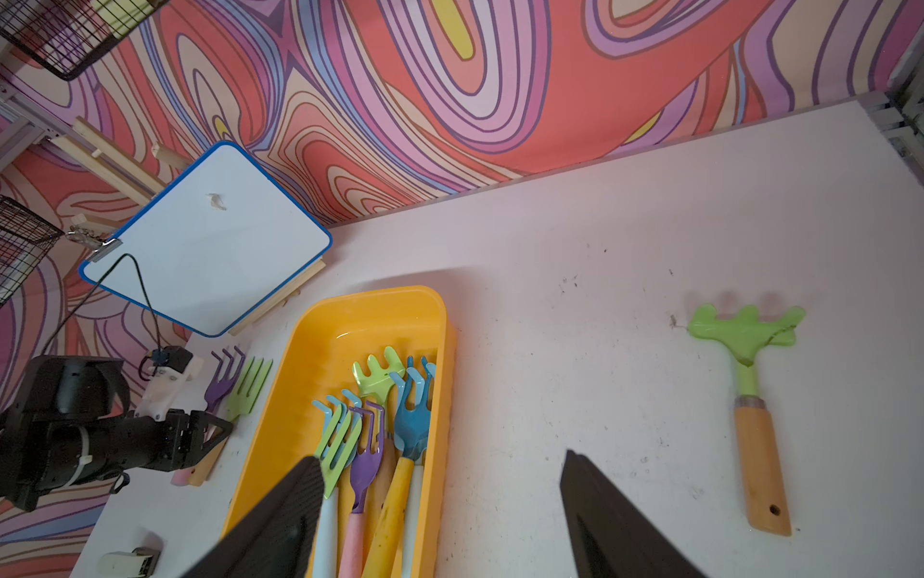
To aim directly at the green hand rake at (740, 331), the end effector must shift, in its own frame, down.
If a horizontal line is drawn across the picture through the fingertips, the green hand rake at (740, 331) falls above it.
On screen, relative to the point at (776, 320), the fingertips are lower.
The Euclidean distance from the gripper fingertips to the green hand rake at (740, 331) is 34.0 cm.
